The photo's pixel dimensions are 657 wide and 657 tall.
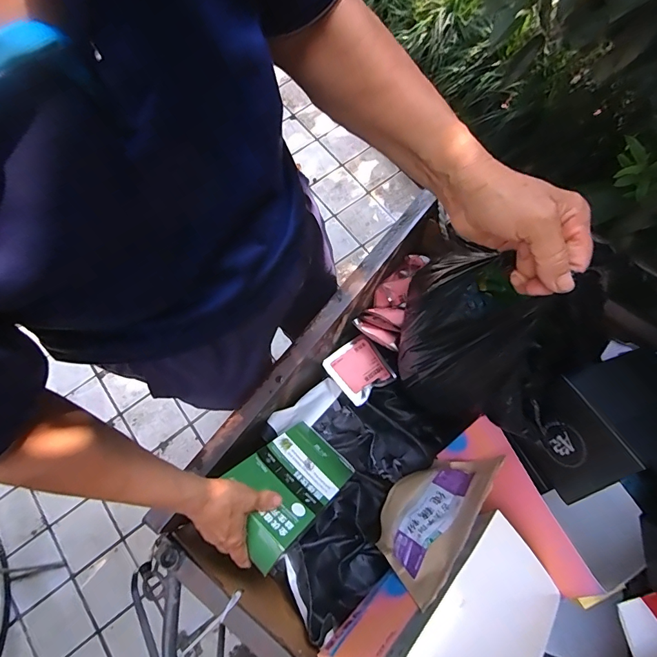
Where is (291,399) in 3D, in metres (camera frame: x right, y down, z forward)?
(-0.064, 0.121, 0.680)

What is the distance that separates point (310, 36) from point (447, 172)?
0.155 m

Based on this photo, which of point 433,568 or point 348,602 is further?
point 348,602

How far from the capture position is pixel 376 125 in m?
0.327

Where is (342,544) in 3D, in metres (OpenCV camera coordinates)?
(0.021, 0.331, 0.606)

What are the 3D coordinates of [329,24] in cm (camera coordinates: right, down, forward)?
(0.1, -23.7, 30.8)

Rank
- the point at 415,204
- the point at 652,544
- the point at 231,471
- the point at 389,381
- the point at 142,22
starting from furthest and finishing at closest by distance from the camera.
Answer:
the point at 389,381 → the point at 415,204 → the point at 231,471 → the point at 652,544 → the point at 142,22

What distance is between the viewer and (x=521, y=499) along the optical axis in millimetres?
466

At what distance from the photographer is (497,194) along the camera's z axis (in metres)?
0.279

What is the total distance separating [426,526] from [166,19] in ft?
1.805

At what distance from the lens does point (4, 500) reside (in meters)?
1.144

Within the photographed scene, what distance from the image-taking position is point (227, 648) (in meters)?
1.042

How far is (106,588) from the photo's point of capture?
109.7 cm

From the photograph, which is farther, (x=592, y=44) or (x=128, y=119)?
(x=592, y=44)

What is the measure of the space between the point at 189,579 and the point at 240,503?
0.501 feet

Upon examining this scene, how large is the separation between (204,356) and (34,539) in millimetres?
1161

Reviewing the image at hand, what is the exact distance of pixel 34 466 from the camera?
0.308 metres

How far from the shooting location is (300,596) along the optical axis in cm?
55.3

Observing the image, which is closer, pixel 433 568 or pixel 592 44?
pixel 433 568

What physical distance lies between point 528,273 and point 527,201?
5.8 centimetres

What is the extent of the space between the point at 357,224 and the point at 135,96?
4.384 ft

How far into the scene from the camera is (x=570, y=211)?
0.914ft

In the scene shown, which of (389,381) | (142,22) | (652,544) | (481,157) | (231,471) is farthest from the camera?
(389,381)
